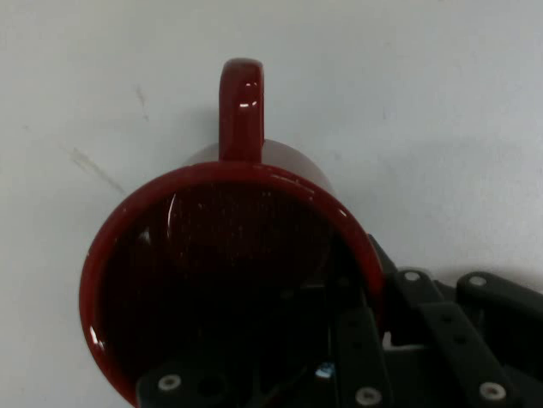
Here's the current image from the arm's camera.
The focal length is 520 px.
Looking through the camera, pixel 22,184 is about 29.7 cm away.
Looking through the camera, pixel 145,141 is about 28.4 cm away.
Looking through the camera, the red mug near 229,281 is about 22.8 cm away.
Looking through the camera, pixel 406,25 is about 26.1 cm away.
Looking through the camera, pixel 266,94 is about 27.3 cm away.
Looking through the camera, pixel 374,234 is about 26.3 cm away.
